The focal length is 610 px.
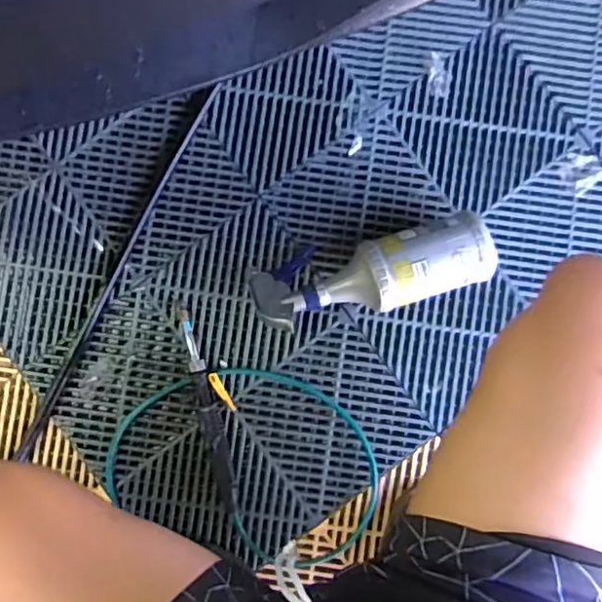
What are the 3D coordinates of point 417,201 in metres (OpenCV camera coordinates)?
(0.154, -0.132, 0.837)

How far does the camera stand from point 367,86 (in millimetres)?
844

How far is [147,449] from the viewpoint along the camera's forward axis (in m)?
0.783

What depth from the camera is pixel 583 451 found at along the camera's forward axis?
491 mm

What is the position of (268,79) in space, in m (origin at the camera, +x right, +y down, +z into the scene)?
(-0.045, -0.294, 0.832)

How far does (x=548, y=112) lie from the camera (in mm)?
847

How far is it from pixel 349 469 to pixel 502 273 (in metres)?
0.330

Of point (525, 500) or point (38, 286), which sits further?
point (38, 286)

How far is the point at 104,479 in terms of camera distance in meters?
0.766

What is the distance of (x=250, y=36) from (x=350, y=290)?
323 mm

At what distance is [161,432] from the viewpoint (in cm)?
78.6

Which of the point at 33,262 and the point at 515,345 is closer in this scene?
the point at 515,345

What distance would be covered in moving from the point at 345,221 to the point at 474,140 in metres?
0.205

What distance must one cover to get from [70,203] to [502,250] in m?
0.582

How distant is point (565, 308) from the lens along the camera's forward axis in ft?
1.692

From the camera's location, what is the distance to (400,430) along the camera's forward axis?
80.8 cm

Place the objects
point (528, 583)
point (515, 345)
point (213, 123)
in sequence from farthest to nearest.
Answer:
point (213, 123)
point (515, 345)
point (528, 583)

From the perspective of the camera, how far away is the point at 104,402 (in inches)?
30.91

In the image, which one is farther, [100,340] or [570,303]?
[100,340]

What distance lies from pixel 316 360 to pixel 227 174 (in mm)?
276

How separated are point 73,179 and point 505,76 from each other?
593mm

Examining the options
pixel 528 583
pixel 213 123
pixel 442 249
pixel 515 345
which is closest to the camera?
pixel 528 583

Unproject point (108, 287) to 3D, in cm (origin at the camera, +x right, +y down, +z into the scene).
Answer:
(-25.5, -1.7, 79.8)
